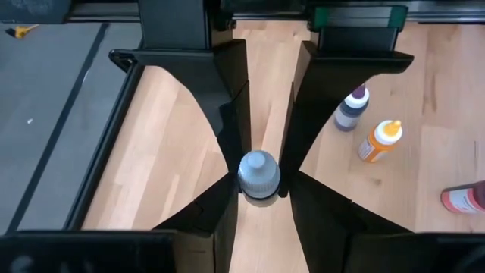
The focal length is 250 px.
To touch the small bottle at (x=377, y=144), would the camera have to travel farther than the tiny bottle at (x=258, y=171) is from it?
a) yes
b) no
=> a) yes
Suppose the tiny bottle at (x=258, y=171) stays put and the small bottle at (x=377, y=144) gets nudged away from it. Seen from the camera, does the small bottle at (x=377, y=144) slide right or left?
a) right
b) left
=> a) right
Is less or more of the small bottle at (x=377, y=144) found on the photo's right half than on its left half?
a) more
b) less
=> a) more
